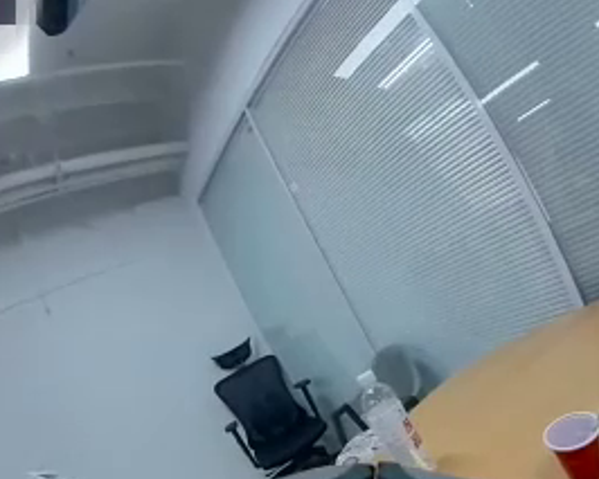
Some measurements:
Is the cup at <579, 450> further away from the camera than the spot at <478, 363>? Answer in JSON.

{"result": false}

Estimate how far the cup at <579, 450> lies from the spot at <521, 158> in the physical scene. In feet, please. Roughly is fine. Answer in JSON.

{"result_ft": 3}

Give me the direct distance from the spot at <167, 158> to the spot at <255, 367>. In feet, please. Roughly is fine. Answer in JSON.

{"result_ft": 6}

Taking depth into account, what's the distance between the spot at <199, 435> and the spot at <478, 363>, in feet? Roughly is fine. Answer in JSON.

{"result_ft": 7}

